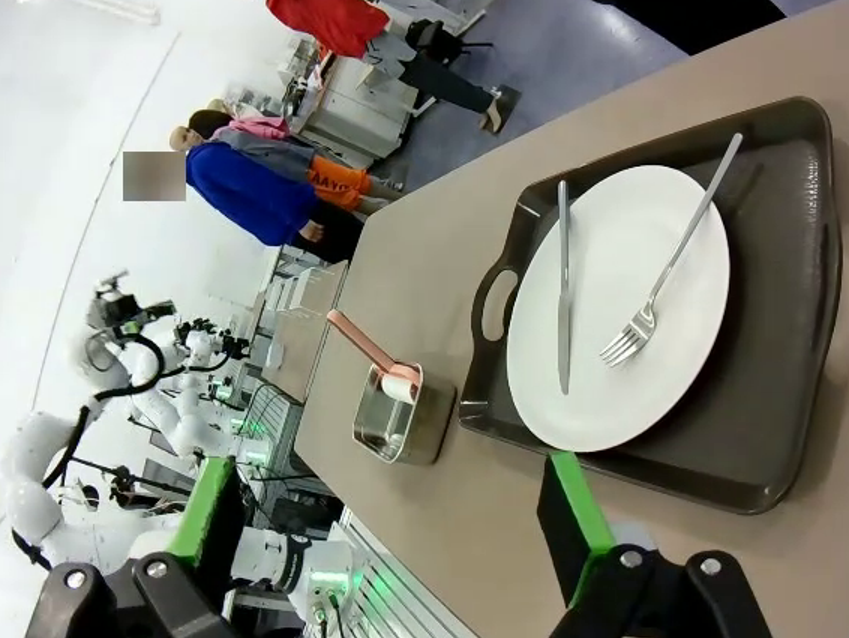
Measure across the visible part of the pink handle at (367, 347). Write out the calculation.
True span ≈ 10.9 cm
Edge pixels: (329, 312), (391, 369)
Apparent span = √((391 − 329)² + (369 − 312)²) = 84 px
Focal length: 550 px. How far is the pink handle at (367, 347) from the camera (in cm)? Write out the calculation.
Depth = focal length × true span / apparent span = 550 × 10.9 / 84 = 71.4 cm
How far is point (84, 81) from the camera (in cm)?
394.3
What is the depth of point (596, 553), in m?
0.103
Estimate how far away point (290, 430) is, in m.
2.159
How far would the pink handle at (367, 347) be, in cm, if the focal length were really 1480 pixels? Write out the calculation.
Depth = focal length × true span / apparent span = 1480 × 10.9 / 84 = 192.0 cm
